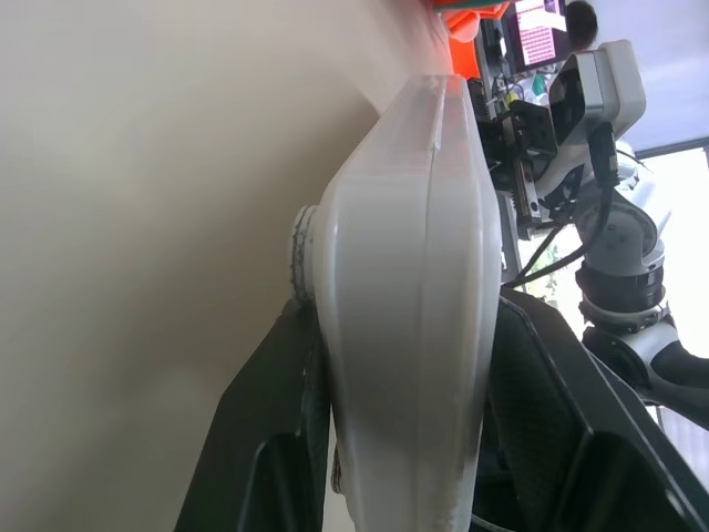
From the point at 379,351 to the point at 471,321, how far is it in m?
0.01

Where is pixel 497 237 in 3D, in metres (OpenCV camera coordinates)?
(0.021, -0.004, 0.065)

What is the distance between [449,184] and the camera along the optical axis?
68mm

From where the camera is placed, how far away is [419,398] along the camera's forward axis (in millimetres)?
73

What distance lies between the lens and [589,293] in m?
0.39

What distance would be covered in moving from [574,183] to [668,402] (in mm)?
215

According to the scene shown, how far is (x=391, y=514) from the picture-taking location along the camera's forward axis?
0.09 metres

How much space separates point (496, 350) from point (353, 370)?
0.080ft

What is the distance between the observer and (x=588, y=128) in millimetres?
252

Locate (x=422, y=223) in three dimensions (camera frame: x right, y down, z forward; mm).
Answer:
(10, -7, 65)

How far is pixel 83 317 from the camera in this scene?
8.5cm

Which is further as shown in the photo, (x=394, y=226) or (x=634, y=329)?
(x=634, y=329)

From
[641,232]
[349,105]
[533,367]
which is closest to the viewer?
[533,367]

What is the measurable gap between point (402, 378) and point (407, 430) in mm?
14

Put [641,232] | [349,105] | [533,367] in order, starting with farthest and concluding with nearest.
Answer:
[641,232] > [349,105] > [533,367]

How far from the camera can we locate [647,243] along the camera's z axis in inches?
12.87

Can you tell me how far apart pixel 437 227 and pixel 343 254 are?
14 mm

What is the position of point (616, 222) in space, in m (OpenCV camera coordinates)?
(0.195, -0.034, 0.324)

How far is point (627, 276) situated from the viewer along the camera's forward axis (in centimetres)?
35.3

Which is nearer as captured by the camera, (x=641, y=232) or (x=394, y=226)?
(x=394, y=226)

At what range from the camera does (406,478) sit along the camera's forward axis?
8.4 centimetres
